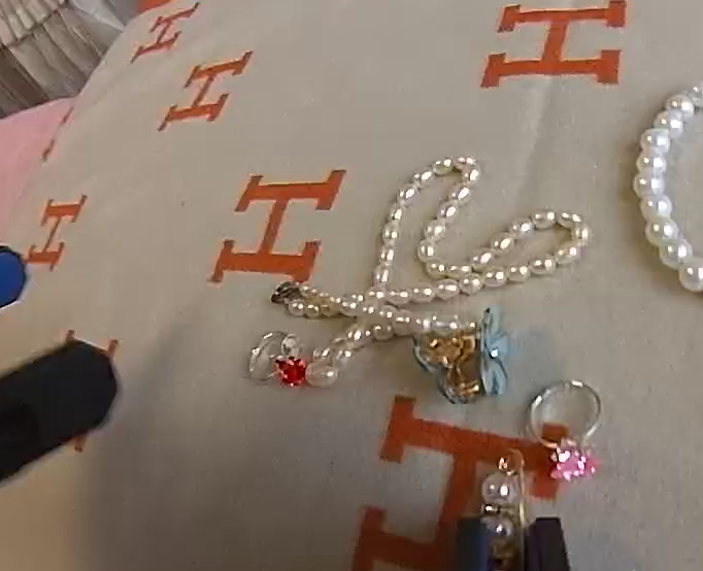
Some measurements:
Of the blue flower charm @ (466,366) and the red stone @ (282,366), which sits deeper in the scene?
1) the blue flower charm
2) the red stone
2
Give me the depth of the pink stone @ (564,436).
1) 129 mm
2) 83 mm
1
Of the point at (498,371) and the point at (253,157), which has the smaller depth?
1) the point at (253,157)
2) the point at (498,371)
2
